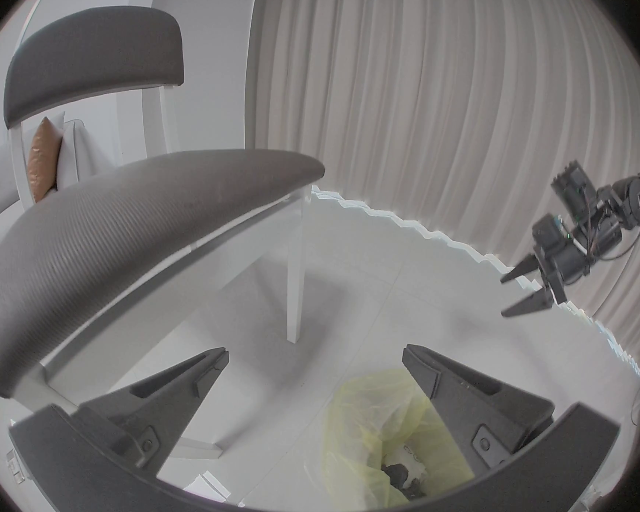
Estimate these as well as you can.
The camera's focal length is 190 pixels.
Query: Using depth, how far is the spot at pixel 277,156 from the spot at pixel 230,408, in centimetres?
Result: It's about 49.2 cm.
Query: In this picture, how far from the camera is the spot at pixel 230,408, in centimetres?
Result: It's about 32.4 cm away.
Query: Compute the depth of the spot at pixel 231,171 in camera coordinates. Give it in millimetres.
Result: I'd say 142 mm.
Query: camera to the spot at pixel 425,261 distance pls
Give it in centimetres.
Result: That's 91.2 cm.
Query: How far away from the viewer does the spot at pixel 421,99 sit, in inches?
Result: Depth: 35.3 in.
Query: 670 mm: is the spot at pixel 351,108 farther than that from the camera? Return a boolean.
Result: True
